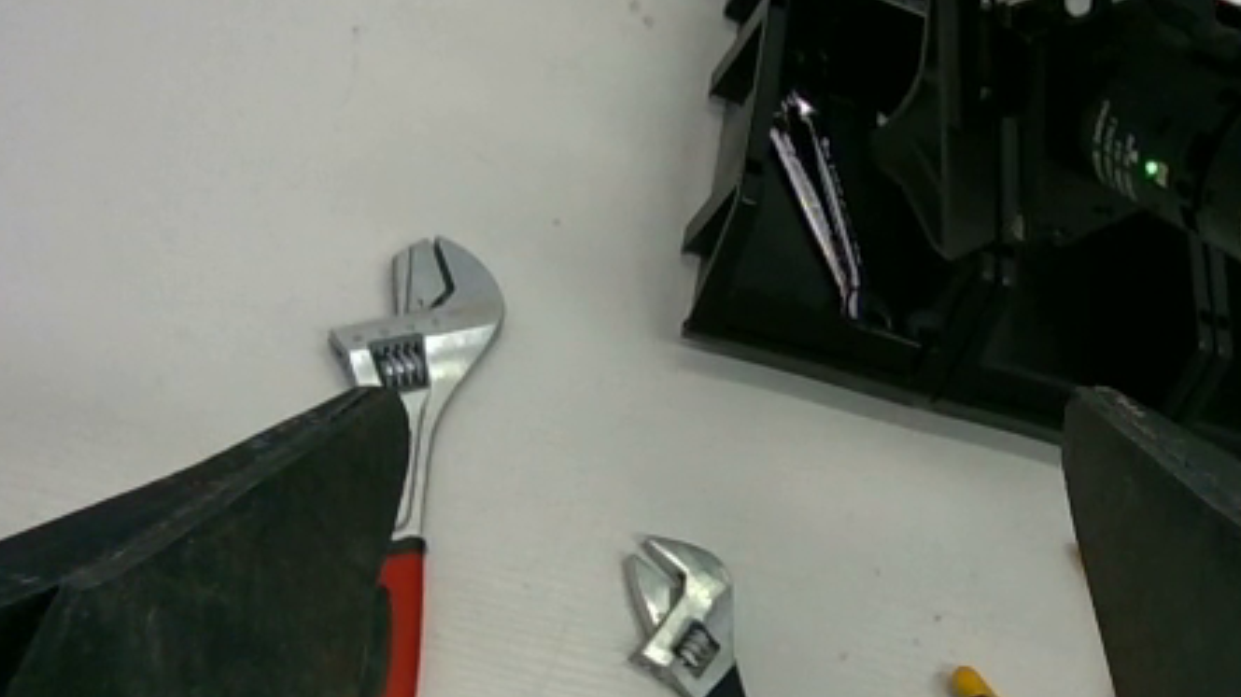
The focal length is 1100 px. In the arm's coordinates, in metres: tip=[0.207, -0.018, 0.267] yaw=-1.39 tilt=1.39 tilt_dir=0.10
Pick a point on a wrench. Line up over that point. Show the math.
Wrench: at (676, 580)
Where the gripper would land: (442, 686)
Error right in the picture ≈ 0.084 m
Error up in the picture ≈ 0.043 m
Picture right, in the arm's axes = (cos(yaw), sin(yaw)) = (cos(-1.39), sin(-1.39)) = (0.180, -0.984)
Picture up, in the arm's axes = (-sin(yaw), cos(yaw)) = (0.984, 0.180)
Move = error right × picture right + error up × picture up = 0.084 × (0.180, -0.984) + 0.043 × (0.984, 0.180) = (0.057, -0.075) m
Target = tip + move = (0.207, -0.018) + (0.057, -0.075) = (0.264, -0.093) m
Distance to move = √(0.057² + (-0.075)²) = 0.094 m
Lined up before moving (within 0.02 m)? 0.094 ≥ 0.02, so no
